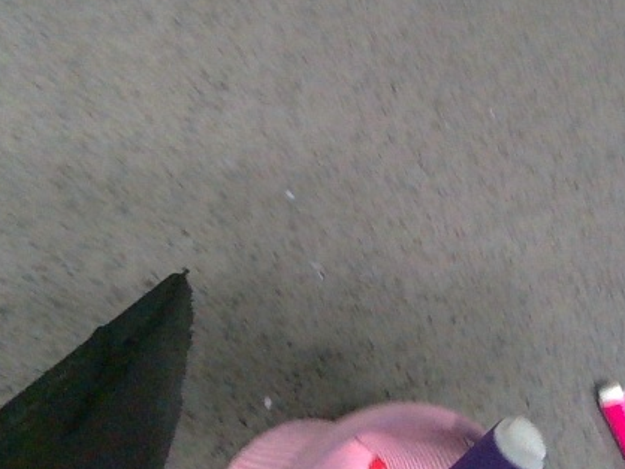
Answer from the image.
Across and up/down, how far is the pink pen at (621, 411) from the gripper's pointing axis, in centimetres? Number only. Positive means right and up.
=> (+12.4, -19.8)
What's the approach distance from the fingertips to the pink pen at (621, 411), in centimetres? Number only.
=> 12.5
